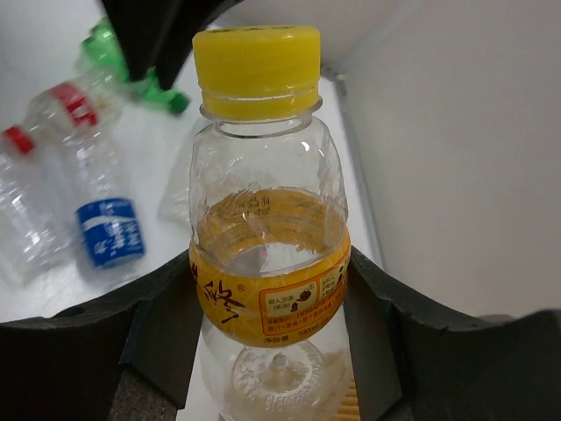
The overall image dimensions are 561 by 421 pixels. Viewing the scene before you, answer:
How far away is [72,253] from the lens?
1.287 feet

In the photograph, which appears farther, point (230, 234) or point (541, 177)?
point (541, 177)

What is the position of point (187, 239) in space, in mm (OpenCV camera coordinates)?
(-143, 44, 486)

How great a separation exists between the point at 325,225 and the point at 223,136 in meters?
0.04

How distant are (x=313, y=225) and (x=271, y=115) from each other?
3.4 cm

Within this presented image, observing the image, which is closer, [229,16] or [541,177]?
[541,177]

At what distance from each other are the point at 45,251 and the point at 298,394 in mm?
368

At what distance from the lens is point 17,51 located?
43.8cm

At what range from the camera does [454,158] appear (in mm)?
674

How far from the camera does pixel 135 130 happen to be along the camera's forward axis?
1.641ft

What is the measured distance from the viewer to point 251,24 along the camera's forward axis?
819 mm

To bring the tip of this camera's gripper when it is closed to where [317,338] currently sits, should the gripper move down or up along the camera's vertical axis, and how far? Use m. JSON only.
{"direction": "down", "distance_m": 0.029}

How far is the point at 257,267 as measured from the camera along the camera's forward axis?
3.86 inches

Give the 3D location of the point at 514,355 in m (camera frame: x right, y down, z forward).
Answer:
(0.026, 0.017, 0.039)

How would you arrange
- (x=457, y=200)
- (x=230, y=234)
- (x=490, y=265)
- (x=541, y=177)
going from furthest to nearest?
1. (x=457, y=200)
2. (x=490, y=265)
3. (x=541, y=177)
4. (x=230, y=234)

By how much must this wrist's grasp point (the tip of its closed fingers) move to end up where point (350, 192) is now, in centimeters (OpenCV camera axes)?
(14.4, -5.4, 61.9)

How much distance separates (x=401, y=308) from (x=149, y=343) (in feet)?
0.20

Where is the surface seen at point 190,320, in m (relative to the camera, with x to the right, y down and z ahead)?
(-0.033, 0.038, 0.114)

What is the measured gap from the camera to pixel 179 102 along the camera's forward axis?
53.8 centimetres

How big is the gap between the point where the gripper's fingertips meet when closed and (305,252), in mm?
50

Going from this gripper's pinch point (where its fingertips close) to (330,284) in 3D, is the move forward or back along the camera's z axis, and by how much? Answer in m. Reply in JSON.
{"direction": "back", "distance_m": 0.041}

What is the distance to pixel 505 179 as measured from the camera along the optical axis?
59.3 cm

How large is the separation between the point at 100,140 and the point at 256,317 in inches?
17.75

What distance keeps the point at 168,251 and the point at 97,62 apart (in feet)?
0.93

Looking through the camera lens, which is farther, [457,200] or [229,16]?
[229,16]

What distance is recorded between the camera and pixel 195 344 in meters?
0.12

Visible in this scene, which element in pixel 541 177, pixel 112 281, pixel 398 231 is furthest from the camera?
pixel 398 231
